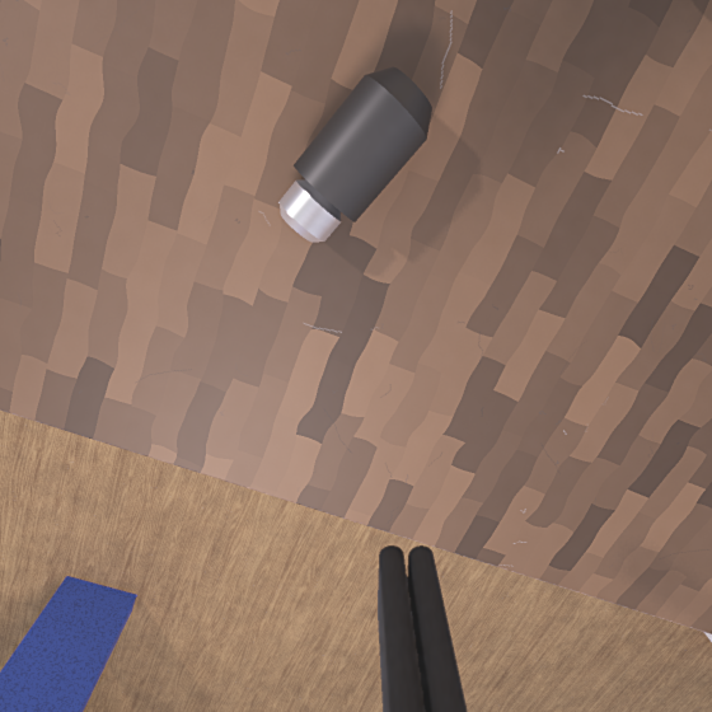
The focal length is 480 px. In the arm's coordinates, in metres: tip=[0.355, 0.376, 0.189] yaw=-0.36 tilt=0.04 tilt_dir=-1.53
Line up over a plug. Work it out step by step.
Plug: at (356, 153)
Spot straight below the gripper: (374, 370)
Gap right in the image ≈ -0.009 m
Gap up in the image ≈ 0.078 m
Image right, in the arm's axes = (cos(yaw), sin(yaw)) = (cos(-0.36), sin(-0.36)) = (0.936, -0.352)
Image up, in the arm's axes = (-sin(yaw), cos(yaw)) = (0.352, 0.936)
Move = gap right × image right + gap up × image up = -0.009 × (0.936, -0.352) + 0.078 × (0.352, 0.936) = (0.019, 0.076) m
Goal = tip + move = (0.355, 0.376) + (0.019, 0.076) = (0.374, 0.452) m
Distance to move = √(0.019² + 0.076²) = 0.078 m
Lined up to begin with (within 0.02 m)? 0.078 ≥ 0.02, so no
